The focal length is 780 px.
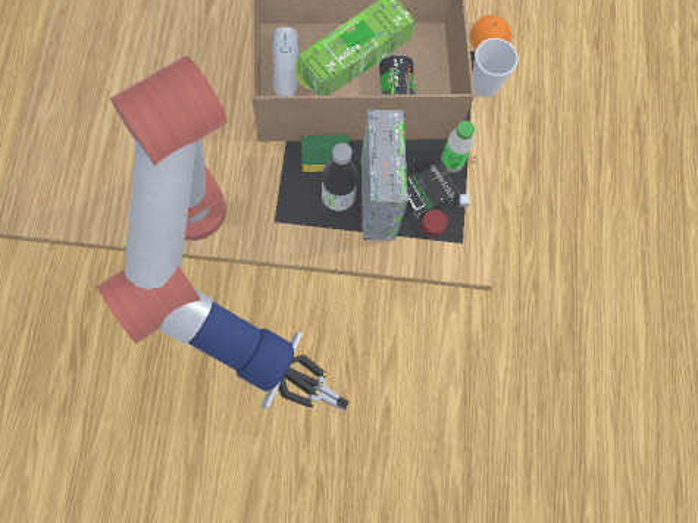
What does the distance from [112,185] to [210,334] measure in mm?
567

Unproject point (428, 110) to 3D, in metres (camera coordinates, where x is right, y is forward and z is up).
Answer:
(0.140, 1.368, 0.267)

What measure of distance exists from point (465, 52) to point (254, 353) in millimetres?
691

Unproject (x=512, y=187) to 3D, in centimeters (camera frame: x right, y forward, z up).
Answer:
(48.6, 230.7, 22.1)

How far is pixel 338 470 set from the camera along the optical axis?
2064mm

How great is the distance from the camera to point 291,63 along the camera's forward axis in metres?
1.458

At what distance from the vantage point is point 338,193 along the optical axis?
130.7cm

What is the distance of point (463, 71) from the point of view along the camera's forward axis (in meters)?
1.385

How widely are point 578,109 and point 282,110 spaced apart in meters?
1.346

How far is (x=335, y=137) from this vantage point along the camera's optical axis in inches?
56.32

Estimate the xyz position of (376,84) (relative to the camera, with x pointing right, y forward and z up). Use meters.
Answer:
(0.054, 1.506, 0.345)

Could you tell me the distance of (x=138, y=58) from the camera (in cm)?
150.3

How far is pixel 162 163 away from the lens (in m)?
0.858

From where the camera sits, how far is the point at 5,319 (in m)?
2.135

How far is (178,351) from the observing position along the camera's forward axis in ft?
6.991

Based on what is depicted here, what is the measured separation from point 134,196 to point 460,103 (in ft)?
2.175
